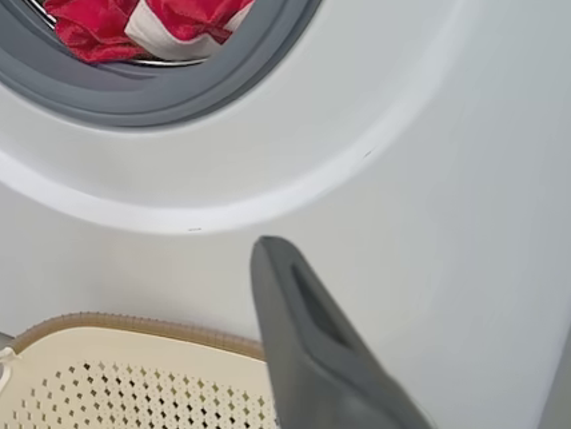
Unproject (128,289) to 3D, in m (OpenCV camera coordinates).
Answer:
(-0.124, 0.062, 0.519)

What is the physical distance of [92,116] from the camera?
439 mm

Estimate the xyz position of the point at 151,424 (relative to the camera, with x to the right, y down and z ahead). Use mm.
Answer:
(-113, 177, 560)

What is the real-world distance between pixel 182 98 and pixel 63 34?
0.439 feet

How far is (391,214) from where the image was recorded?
386 millimetres

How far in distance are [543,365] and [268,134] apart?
0.637 feet

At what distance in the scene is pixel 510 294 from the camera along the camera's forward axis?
0.394 meters

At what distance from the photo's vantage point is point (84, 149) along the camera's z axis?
0.460m

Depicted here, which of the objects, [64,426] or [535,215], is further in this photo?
[64,426]

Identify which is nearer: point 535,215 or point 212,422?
point 535,215

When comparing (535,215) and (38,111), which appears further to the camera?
(38,111)

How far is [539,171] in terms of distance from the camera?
1.123ft

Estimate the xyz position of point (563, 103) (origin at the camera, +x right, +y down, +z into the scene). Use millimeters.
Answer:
(115, -49, 318)

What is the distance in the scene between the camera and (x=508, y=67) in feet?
1.035

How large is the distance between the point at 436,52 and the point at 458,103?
0.026 meters

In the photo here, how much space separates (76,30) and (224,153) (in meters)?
0.158

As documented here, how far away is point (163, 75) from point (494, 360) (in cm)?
25.3

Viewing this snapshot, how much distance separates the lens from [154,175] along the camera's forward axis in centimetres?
45.4

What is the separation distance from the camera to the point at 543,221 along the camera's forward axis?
0.358 metres

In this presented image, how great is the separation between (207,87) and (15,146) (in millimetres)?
187

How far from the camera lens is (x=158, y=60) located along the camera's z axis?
47.6 cm
